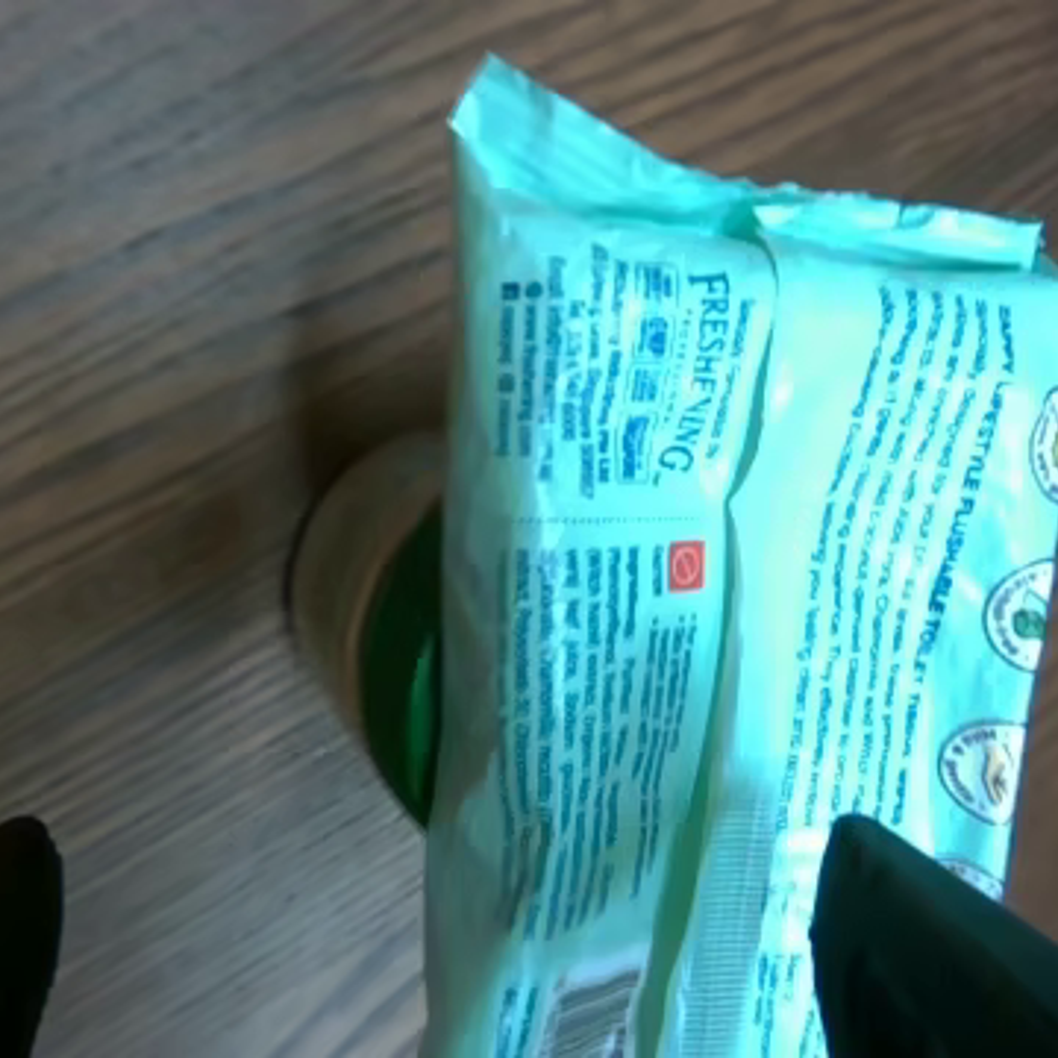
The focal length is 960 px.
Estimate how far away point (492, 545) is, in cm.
9.7
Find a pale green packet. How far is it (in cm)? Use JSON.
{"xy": [765, 371], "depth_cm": 9.6}
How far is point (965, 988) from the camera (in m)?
0.07
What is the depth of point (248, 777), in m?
0.20
